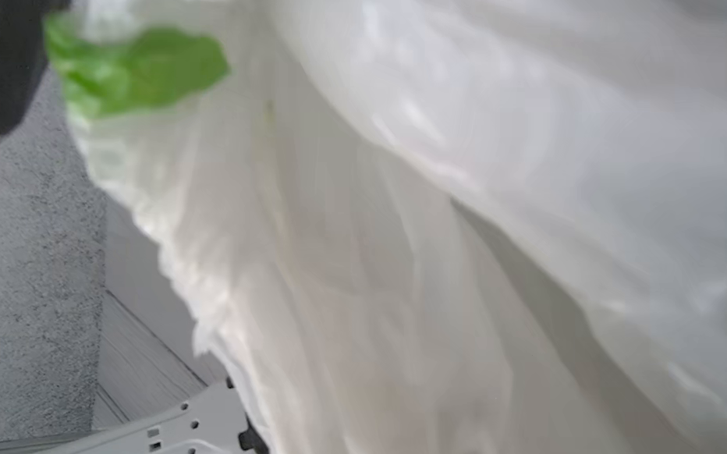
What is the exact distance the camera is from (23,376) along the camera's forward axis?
0.60 metres

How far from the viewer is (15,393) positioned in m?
0.60

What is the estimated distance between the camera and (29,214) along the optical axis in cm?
55.8

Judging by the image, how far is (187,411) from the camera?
0.37m

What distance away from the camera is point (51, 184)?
560 mm

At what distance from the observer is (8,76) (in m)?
0.11

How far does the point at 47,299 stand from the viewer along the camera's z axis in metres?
0.59
